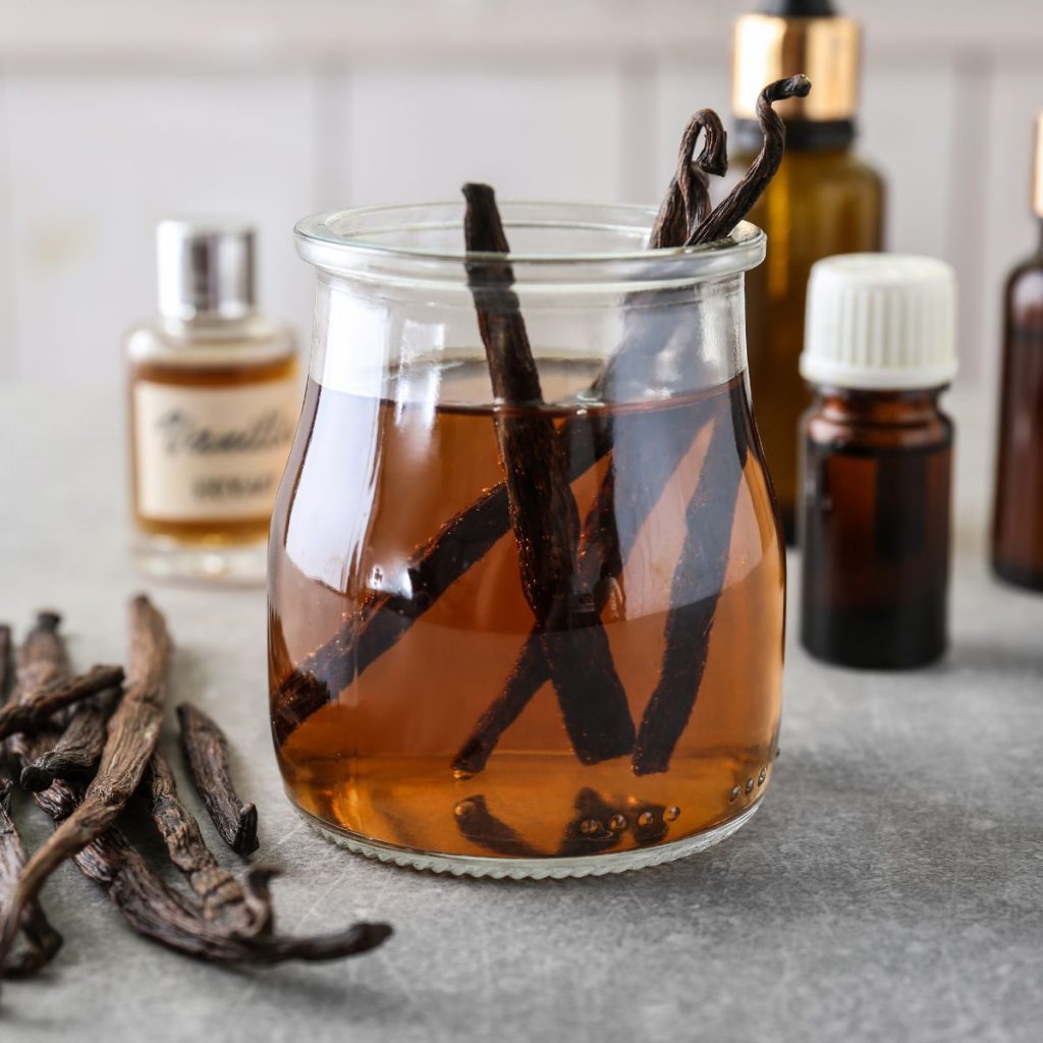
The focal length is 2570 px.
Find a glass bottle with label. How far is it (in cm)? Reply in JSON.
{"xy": [208, 408], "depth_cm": 50.8}
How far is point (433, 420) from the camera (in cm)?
34.9
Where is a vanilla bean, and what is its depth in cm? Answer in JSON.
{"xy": [542, 505], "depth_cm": 34.7}
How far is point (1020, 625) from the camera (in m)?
0.481
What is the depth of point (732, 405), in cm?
36.4
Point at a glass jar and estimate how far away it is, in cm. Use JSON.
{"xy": [446, 532], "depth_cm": 34.9}
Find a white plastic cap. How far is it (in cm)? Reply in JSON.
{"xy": [879, 322], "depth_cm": 43.6}
